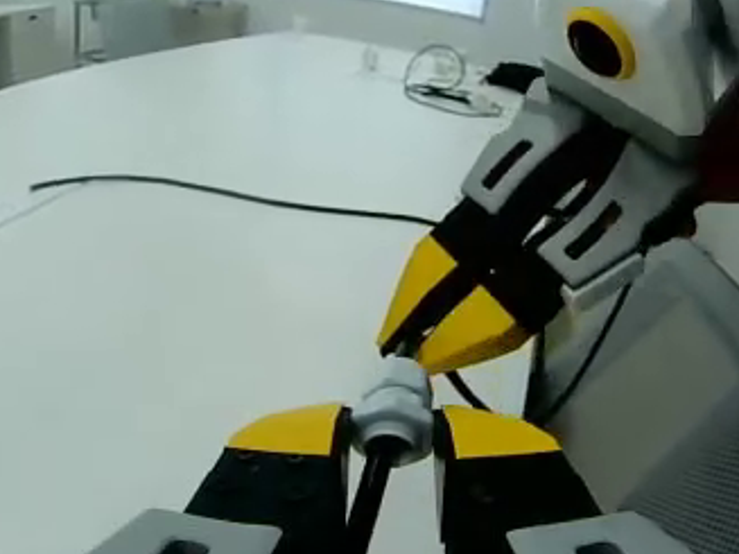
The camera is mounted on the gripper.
Say which is more distant from the camera: the spot at (x=77, y=111) or the spot at (x=292, y=387).
Answer: spot at (x=77, y=111)
Farther one, the spot at (x=91, y=28) or the spot at (x=168, y=272)?
Answer: spot at (x=91, y=28)
Out of the spot at (x=242, y=270) and the spot at (x=656, y=297), which is closer in?
Answer: spot at (x=656, y=297)
the depth at the spot at (x=398, y=28) in centimeters? No need to be exact. Leave out the unit.
Answer: 232
What's the straight distance from the spot at (x=398, y=28) over to the spot at (x=91, y=28) in centimeters? No need to be exact. Leave out the unit.
Answer: 228
Find the distance between the spot at (x=168, y=272) and the spot at (x=292, y=387). Give it in centimeters. No need to be exact. Leave out the unit.
Answer: 18
